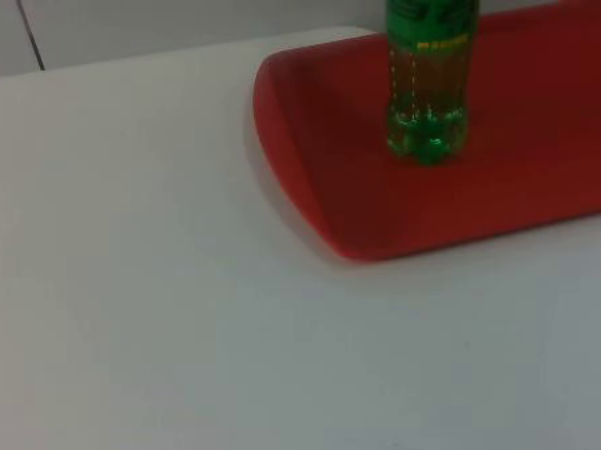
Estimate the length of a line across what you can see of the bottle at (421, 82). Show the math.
Physical size ≈ 5.3 cm
Endpoints: (390, 82), (466, 82)
Apparent size = 466 − 390 = 76 px
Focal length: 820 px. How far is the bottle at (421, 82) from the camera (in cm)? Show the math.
Distance from the camera = focal length × physical size ÷ apparent size = 820 × 5.3 ÷ 76 = 57.2 cm
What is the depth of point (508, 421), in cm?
47.2
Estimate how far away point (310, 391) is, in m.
0.487
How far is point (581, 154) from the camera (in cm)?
62.2
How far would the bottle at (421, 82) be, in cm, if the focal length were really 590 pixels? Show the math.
Distance from the camera = focal length × physical size ÷ apparent size = 590 × 5.3 ÷ 76 = 41.1 cm
